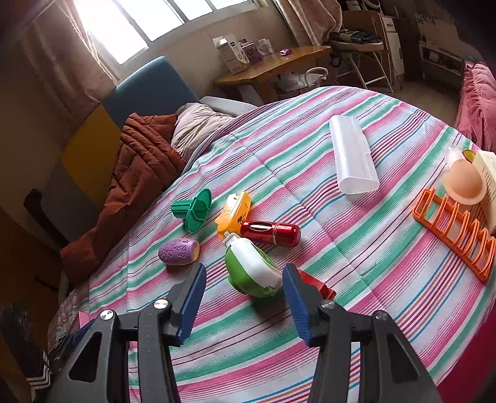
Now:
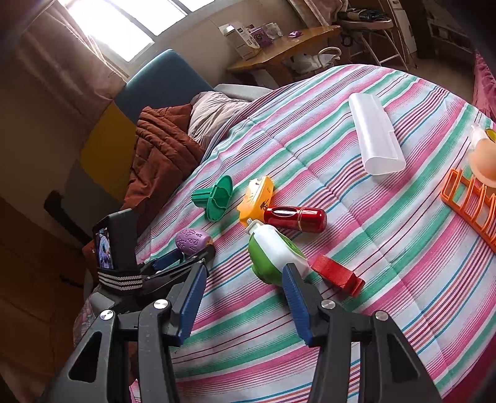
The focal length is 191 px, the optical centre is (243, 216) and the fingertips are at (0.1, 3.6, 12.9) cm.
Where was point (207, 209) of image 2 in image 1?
[185, 221]
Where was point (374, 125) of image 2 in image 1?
[351, 147]
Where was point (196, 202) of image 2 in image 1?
[175, 213]
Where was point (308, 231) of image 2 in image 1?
[282, 245]
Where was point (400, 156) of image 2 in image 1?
[374, 176]
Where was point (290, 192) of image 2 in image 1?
[266, 207]
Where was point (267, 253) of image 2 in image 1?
[243, 265]
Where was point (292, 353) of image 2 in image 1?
[267, 360]
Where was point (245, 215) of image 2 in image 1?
[222, 228]
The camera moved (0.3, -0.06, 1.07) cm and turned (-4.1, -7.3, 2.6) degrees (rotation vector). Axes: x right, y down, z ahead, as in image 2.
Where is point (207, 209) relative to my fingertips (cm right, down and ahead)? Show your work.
Match in image 1: (185, 221)
Lens distortion: small
Without the rotation = (185, 221) rotated by (4.1, 7.3, -2.6) degrees = (211, 209)
Disparity in x = 211 - 207 = 4 px, too small to triangulate
Depth by eye ≈ 27.4 cm
Right of the camera ≈ -5.3 cm
Down from the camera ≈ -0.9 cm
From the fingertips = (right, down, depth) - fingertips = (-5.3, -0.9, 27.4) - (0.1, 3.6, 12.9) = (-5.4, -4.5, 14.5) cm
Between the fingers? no
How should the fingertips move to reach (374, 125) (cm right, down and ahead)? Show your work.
Match in image 1: (351, 147)
Lens distortion: too large to triangulate
Depth by eye ≈ 17.8 cm
Right of the camera ≈ 16.4 cm
Down from the camera ≈ -11.4 cm
From the fingertips = (right, down, depth) - fingertips = (16.4, -11.4, 17.8) - (0.1, 3.6, 12.9) = (16.3, -15.0, 4.9) cm
Between the fingers? no
